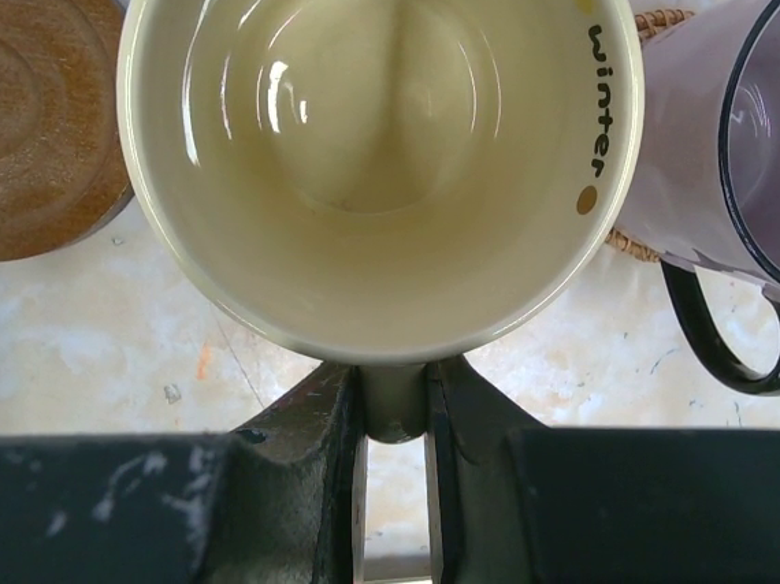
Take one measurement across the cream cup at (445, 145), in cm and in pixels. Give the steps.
True size ≈ 8.8 cm
Edge pixels: (122, 145), (638, 145)
Size in the image = 638 − 122 = 516 px
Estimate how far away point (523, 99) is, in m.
0.12
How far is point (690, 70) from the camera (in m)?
0.14
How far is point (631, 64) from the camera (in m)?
0.09
